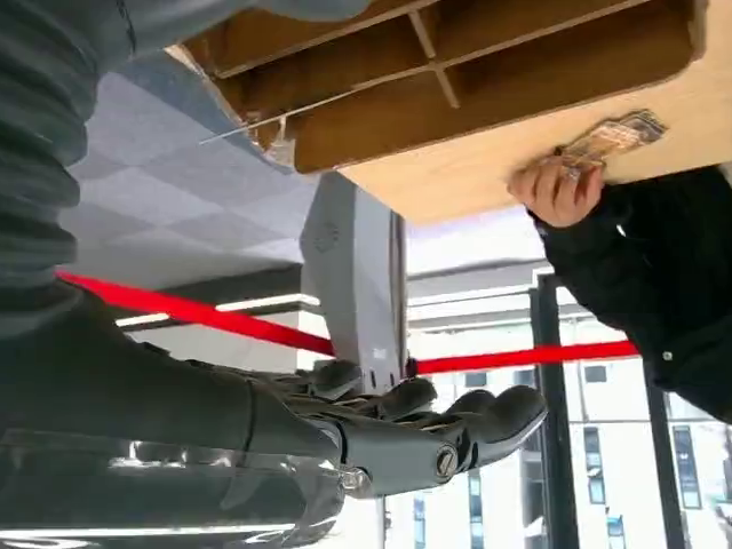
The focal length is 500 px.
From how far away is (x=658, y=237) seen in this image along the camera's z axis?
699mm

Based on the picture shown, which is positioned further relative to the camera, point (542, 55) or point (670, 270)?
point (670, 270)

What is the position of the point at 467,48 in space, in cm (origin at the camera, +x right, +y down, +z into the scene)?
(4.3, -9.5, 20.5)

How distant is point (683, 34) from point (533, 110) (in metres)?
0.063

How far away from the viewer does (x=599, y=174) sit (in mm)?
532

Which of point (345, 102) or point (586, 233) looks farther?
point (586, 233)

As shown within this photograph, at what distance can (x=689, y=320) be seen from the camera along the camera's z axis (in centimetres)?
66.6

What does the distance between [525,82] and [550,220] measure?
379mm

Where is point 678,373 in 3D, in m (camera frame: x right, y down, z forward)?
(0.454, 0.144, 0.677)

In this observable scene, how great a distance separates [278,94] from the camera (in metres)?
0.252

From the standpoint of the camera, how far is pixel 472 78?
23.0 centimetres

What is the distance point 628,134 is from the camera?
1.542ft

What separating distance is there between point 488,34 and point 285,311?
130.40 inches

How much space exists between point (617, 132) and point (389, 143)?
1.090 ft

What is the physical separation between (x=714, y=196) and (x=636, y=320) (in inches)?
8.08

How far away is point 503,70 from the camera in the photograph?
22.2 cm

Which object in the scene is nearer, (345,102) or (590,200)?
(345,102)

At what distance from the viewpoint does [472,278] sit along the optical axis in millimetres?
3654

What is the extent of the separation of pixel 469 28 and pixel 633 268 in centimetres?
56.4

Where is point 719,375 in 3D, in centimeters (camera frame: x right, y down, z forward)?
(49.5, 14.2, 64.5)

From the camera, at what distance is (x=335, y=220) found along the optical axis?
1449 mm
